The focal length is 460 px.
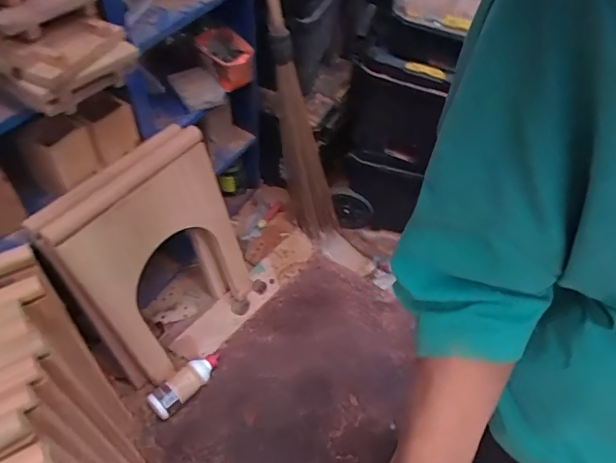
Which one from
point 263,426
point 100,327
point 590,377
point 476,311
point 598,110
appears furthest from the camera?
point 263,426

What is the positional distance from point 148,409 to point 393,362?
2.114ft

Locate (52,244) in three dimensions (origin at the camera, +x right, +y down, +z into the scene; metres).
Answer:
(-0.464, 0.023, 0.851)

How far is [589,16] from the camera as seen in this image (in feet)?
0.54

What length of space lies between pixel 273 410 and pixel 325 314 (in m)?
0.31

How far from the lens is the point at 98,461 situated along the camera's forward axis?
2.718ft

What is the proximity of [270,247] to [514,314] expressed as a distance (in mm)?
1213

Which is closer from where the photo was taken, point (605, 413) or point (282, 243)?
point (605, 413)

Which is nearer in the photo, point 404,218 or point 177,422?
point 177,422

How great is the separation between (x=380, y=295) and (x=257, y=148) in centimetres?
60.5

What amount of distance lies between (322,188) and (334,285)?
1.120ft

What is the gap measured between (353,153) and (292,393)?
0.67m

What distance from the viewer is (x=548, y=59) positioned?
0.18 metres

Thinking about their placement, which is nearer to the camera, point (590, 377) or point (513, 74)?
point (513, 74)

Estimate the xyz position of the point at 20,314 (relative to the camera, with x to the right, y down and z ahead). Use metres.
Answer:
(-0.437, 0.126, 0.718)

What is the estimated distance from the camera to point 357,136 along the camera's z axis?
55.35 inches

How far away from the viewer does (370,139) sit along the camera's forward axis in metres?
1.25

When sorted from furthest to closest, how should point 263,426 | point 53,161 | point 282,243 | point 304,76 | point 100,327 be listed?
point 282,243, point 304,76, point 263,426, point 100,327, point 53,161

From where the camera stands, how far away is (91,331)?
1.11 metres

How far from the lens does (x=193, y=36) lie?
108.9 centimetres

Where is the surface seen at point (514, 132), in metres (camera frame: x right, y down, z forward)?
(0.101, -0.048, 0.219)

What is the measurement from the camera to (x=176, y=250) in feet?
4.54

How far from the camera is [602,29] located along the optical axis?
0.16 metres
